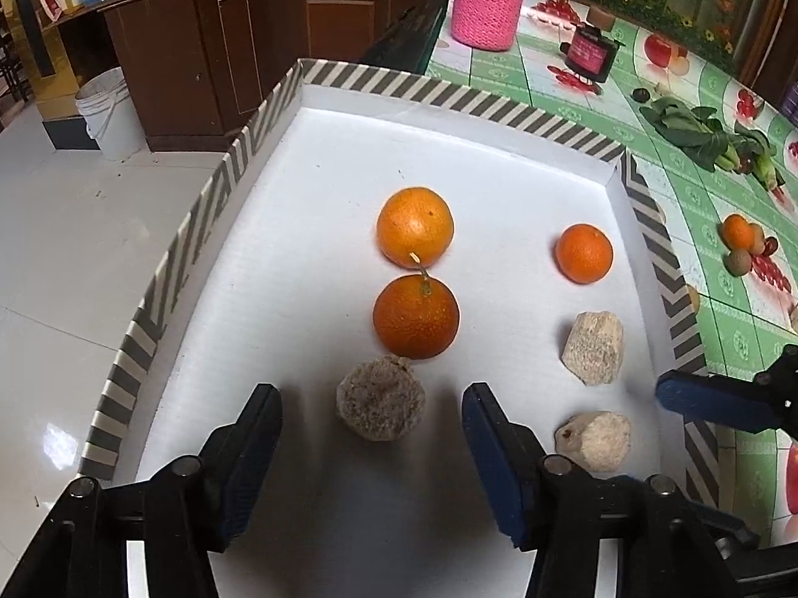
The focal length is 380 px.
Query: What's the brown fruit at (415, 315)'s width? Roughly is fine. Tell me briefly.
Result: 29 millimeters or so.
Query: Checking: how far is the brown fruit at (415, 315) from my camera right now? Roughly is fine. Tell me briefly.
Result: Its depth is about 126 millimeters.
